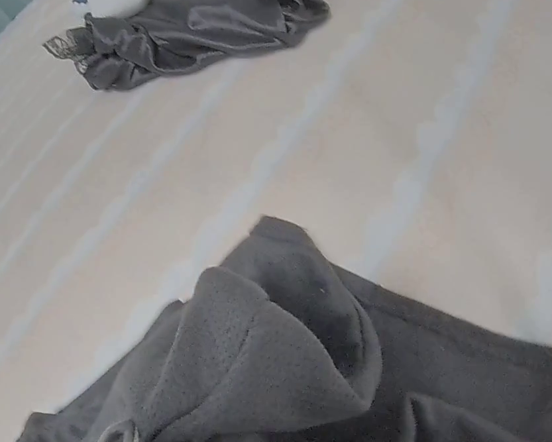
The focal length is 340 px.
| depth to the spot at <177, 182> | 217 millimeters |
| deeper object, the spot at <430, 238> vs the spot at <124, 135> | the spot at <124, 135> |
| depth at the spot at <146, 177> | 228 millimeters |
